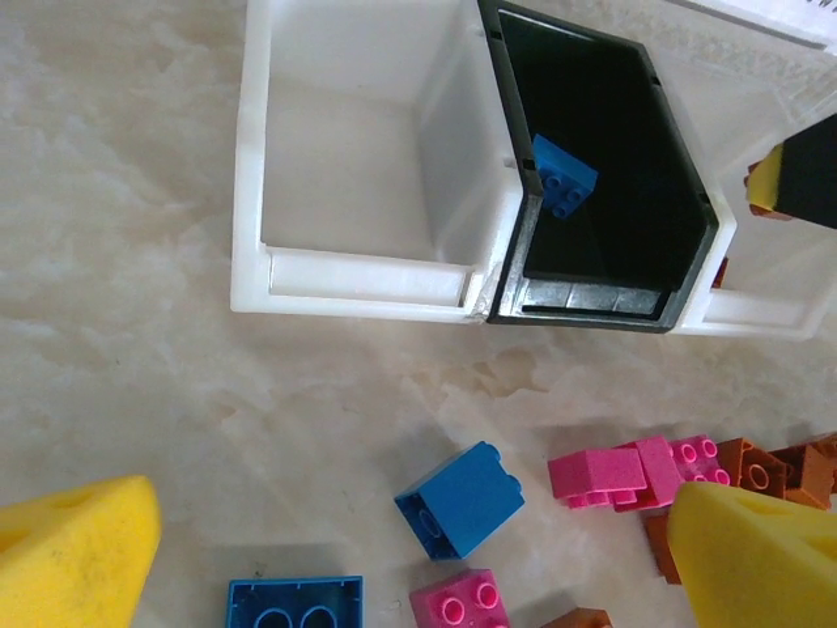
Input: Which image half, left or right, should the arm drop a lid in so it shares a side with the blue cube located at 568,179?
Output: right
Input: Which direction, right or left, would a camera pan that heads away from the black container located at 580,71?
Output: left
